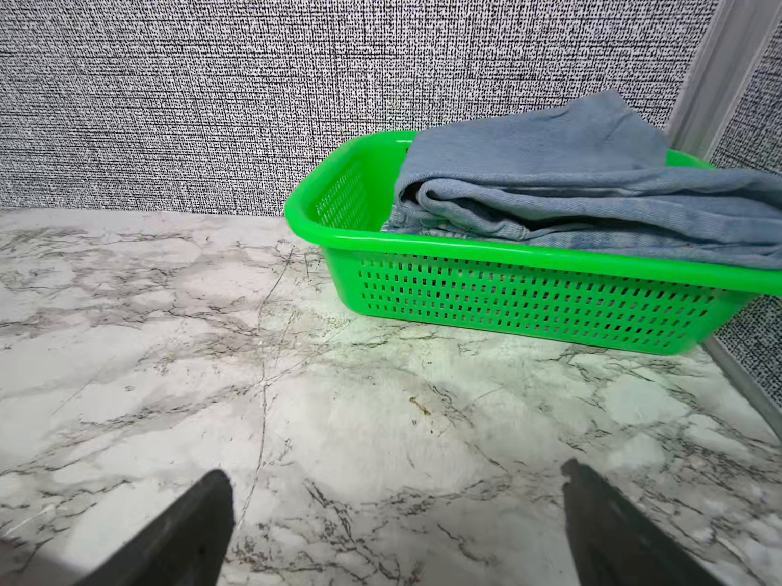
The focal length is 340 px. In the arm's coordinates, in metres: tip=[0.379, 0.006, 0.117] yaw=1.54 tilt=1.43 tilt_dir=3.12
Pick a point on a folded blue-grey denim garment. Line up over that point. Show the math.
Folded blue-grey denim garment: pixel (607, 185)
Going straight down, the gripper lands: below the picture
Error right in the picture ≈ 0.123 m
Error up in the picture ≈ 0.155 m
Picture right, in the arm's axes = (cos(yaw), sin(yaw)) = (cos(1.54), sin(1.54)) = (0.031, 1.000)
Picture up, in the arm's axes = (-sin(yaw), cos(yaw)) = (-1.000, 0.031)
Move = error right * picture right + error up * picture up = 0.123 * (0.031, 1.000) + 0.155 * (-1.000, 0.031) = (-0.151, 0.128) m
Goal = tip + move = (0.379, 0.006) + (-0.151, 0.128) = (0.228, 0.134) m
Distance to move = sqrt((-0.151)^2 + 0.128^2) = 0.198 m
Lined up already (within 0.02 m)? 0.198 >= 0.02, so no
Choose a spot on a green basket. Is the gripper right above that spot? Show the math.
Green basket: pixel (502, 296)
Going straight down, the gripper lands: below the picture
Error right in the picture ≈ 0.076 m
Error up in the picture ≈ 0.164 m
Picture right, in the arm's axes = (cos(yaw), sin(yaw)) = (cos(1.54), sin(1.54)) = (0.031, 1.000)
Picture up, in the arm's axes = (-sin(yaw), cos(yaw)) = (-1.000, 0.031)
Move = error right * picture right + error up * picture up = 0.076 * (0.031, 1.000) + 0.164 * (-1.000, 0.031) = (-0.162, 0.081) m
Goal = tip + move = (0.379, 0.006) + (-0.162, 0.081) = (0.217, 0.087) m
Distance to move = sqrt((-0.162)^2 + 0.081^2) = 0.181 m
Lined up (within 0.02 m)? 0.181 >= 0.02, so no
